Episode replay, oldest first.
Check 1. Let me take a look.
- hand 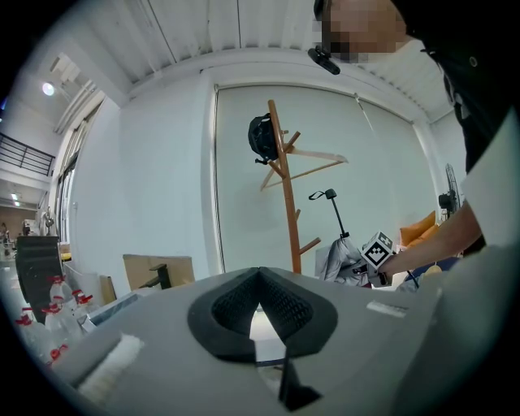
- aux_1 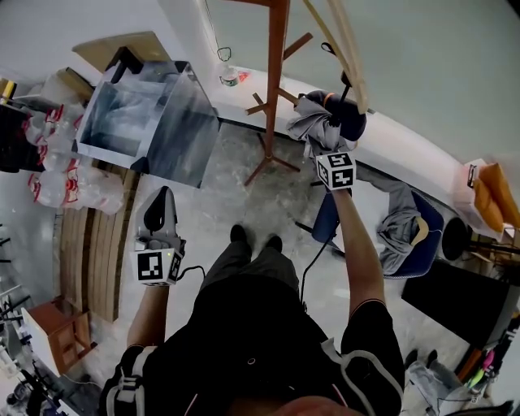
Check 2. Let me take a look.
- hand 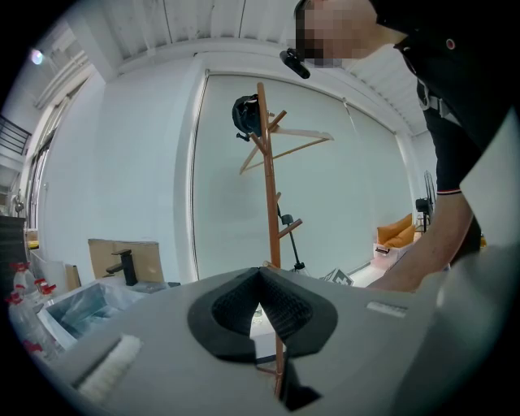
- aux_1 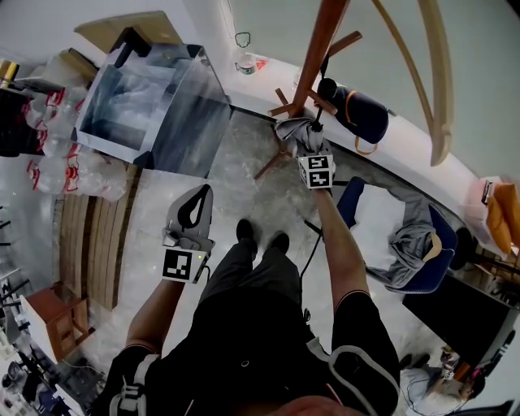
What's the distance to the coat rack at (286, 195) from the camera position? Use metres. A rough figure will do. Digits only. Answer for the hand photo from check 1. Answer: 0.44
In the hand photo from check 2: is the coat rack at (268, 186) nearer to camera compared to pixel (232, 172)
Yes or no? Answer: yes
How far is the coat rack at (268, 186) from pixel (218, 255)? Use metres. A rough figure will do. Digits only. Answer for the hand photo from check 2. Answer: 0.58
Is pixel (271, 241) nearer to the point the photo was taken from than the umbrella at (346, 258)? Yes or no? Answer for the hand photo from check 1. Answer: no
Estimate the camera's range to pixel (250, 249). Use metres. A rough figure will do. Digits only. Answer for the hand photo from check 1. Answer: 0.81
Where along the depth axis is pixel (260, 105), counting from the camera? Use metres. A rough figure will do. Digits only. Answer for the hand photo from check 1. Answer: 0.96
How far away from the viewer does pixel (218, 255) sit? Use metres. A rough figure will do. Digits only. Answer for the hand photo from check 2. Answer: 0.73
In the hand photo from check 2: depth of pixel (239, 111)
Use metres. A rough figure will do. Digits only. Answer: 0.40
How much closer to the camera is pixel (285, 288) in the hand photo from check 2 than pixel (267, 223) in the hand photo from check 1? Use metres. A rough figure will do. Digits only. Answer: 0.77
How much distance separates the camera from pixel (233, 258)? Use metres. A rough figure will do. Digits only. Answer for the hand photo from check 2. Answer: 0.74
